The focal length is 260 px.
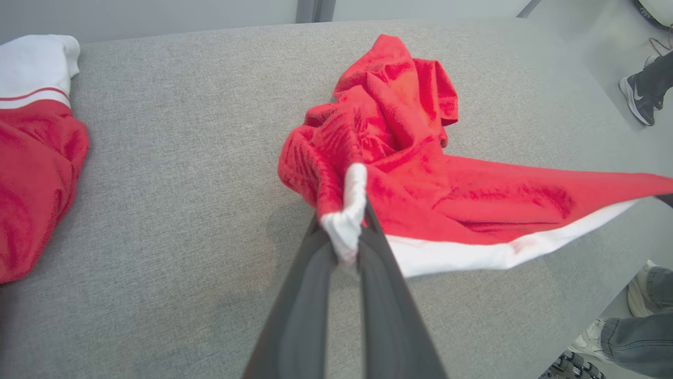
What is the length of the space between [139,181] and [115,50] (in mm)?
148

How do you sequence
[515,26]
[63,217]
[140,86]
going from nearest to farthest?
[63,217], [140,86], [515,26]

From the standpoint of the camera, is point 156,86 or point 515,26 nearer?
point 156,86

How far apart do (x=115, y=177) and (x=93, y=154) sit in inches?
1.10

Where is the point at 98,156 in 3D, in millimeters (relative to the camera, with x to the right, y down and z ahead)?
(-191, -20, 199)

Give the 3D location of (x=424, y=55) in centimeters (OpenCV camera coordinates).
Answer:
(11.9, -16.9, 34.0)

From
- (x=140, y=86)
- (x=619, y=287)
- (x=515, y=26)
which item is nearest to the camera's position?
(x=140, y=86)

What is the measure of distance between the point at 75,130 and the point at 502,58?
1.712ft

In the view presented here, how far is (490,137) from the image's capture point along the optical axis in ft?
1.043

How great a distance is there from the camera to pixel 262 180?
0.223 m

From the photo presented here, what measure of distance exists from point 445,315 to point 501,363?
72mm

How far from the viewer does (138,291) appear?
0.175 m

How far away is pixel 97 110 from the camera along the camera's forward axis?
0.213 metres

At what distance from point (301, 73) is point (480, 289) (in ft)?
0.935

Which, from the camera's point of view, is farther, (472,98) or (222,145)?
(472,98)

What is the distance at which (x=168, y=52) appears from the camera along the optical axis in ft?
0.830

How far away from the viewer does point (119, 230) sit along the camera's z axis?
0.604 ft

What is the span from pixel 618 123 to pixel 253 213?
602mm

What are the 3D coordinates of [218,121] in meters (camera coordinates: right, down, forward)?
(-0.107, -0.055, 0.234)

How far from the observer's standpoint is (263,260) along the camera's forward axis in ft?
0.663

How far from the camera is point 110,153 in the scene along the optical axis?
0.202 metres

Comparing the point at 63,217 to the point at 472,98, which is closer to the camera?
the point at 63,217

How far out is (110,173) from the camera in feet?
0.644
